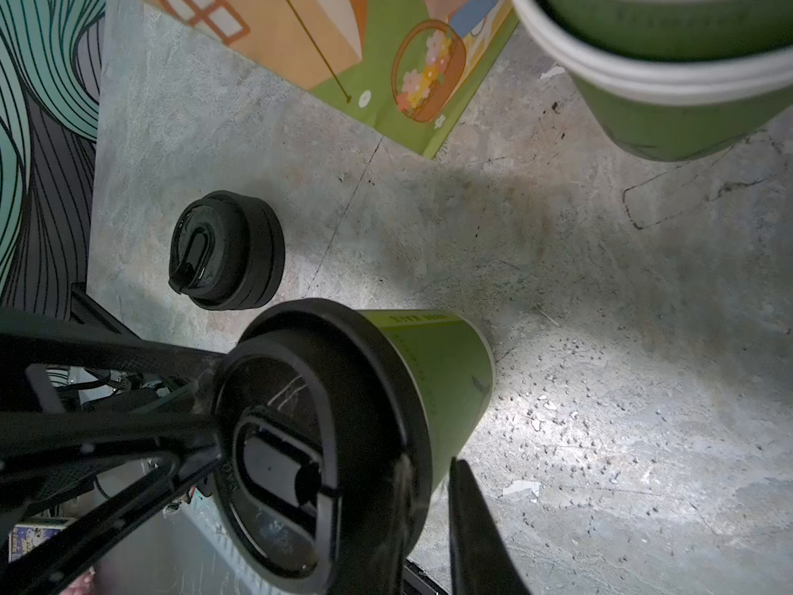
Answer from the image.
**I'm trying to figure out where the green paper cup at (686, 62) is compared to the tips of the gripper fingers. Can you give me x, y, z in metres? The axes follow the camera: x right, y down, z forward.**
(0.047, -0.087, -0.032)

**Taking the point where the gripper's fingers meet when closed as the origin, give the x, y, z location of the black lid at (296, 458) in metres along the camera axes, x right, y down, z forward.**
(-0.036, -0.004, 0.004)

